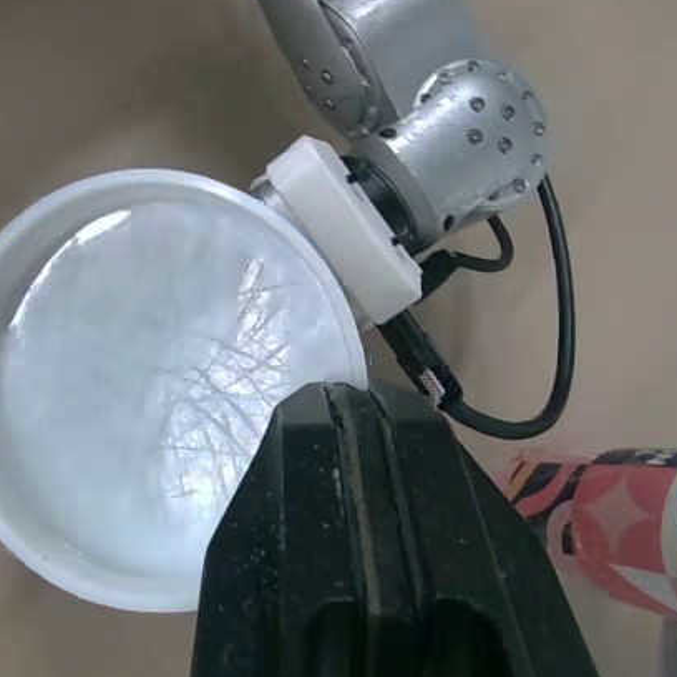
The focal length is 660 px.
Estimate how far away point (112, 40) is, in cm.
26.3
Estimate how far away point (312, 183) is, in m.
0.152
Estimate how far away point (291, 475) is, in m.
0.068
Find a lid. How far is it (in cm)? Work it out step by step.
Pixel: (133, 329)
Edges: (1, 540), (262, 205)
Span in pixels = sqrt((262 - 1)^2 + (540 - 205)^2) = 425 px
Physical span ≈ 6.6 cm
Distance from the camera = focal length * physical span / span in pixels = 660 * 6.6 / 425 = 10.2 cm
